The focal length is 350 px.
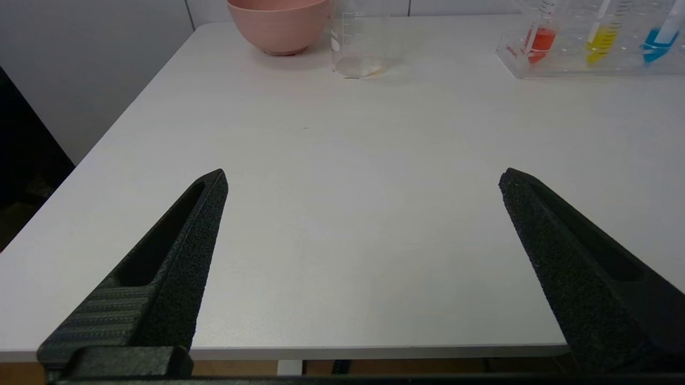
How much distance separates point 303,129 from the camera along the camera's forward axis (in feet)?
1.228

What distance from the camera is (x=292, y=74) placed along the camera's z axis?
46.4cm

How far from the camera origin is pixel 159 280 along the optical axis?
0.242 feet

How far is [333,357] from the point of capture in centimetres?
21.1

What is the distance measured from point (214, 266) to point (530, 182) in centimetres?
22.0

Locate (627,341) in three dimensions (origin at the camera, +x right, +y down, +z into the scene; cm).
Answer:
(5.5, 2.9, 6.5)

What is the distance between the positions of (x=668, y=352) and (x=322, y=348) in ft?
0.580

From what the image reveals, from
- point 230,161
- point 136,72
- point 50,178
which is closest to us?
point 230,161

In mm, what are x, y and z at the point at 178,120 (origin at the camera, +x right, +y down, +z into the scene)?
(-185, -80, 396)

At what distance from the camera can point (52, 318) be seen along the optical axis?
0.231 m

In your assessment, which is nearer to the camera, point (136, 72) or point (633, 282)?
point (633, 282)

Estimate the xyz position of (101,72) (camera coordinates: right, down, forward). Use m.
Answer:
(-0.495, -0.245, 0.712)

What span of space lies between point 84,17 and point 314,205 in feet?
2.136

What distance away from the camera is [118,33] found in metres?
0.653

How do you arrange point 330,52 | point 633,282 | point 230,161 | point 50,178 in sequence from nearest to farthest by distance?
1. point 633,282
2. point 230,161
3. point 330,52
4. point 50,178

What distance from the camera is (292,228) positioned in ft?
0.909

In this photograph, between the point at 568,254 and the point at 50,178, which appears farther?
the point at 50,178

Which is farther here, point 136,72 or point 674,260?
point 136,72

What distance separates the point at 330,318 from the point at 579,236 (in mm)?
167

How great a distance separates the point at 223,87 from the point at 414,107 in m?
0.245

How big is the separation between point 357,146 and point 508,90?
213 millimetres

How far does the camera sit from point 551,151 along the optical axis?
13.09 inches

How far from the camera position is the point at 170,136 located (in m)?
0.375
